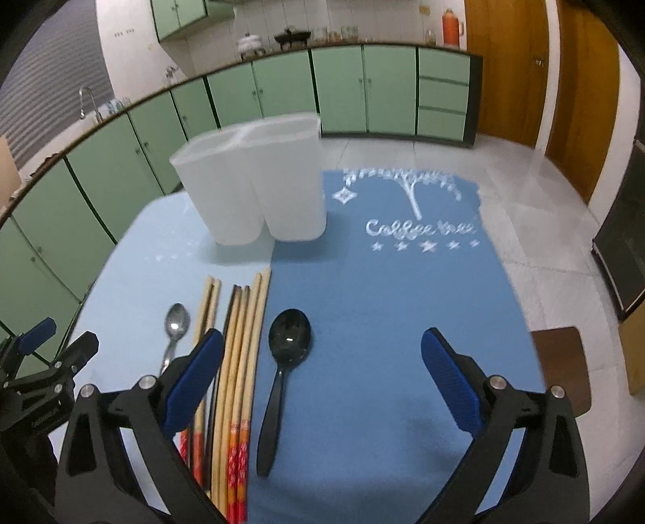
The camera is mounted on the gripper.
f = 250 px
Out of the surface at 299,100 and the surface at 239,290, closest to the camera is the surface at 239,290.
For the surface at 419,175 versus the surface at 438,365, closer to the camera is the surface at 438,365.
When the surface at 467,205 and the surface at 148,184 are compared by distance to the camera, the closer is the surface at 467,205.
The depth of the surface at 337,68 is 132 cm.
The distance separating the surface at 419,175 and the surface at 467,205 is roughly 9 cm.
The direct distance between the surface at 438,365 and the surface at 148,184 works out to 175 cm.
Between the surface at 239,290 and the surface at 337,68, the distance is 176 cm.
